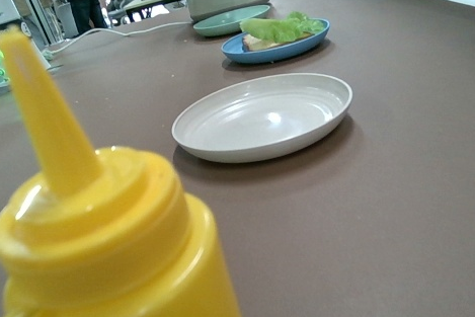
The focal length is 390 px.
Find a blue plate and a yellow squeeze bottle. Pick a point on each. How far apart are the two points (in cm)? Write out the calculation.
Blue plate: pixel (271, 55), depth ~ 63.5 cm
Yellow squeeze bottle: pixel (109, 254), depth ~ 6.6 cm
Difference in the image plane ~ 24.8 cm
Depth difference = 63.5 - 6.6 = 56.9 cm
Distance = sqrt(difference in the image plane**2 + depth difference**2) = sqrt(24.8**2 + 56.9**2) = 62.1 cm
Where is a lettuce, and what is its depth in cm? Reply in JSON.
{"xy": [288, 29], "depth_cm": 67.0}
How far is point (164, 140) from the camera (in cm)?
48.4
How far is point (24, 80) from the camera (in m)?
0.069
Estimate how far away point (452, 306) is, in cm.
20.3
